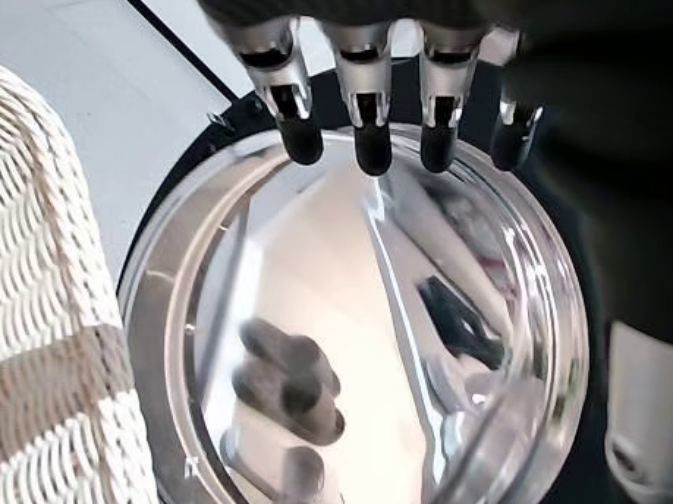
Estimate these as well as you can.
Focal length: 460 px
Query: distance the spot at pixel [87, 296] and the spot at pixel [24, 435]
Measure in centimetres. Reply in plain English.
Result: I'd say 6.7 centimeters.
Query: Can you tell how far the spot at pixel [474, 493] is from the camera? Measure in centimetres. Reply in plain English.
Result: Depth: 24.1 centimeters.
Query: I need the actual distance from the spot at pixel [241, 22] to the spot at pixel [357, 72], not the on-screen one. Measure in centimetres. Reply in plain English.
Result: It comes to 6.1 centimeters.
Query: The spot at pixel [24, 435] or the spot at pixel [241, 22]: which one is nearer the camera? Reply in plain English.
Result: It's the spot at pixel [241, 22].
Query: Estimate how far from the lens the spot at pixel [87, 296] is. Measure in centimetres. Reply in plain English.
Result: Roughly 23.0 centimeters from the viewpoint.
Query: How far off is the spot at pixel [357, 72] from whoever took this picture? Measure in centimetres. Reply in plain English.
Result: The spot at pixel [357, 72] sits about 14.3 centimeters away.
